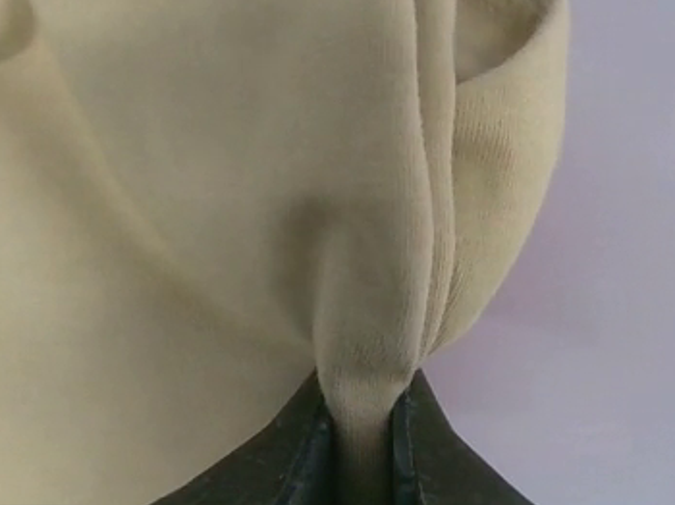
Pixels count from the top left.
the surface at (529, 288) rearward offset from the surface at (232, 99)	0.17 m.
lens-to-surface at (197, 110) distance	0.15 m.
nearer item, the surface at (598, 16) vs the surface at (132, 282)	The surface at (132, 282).
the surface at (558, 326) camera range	0.31 m.
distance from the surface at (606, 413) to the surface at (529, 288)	0.06 m.
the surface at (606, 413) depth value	0.31 m.
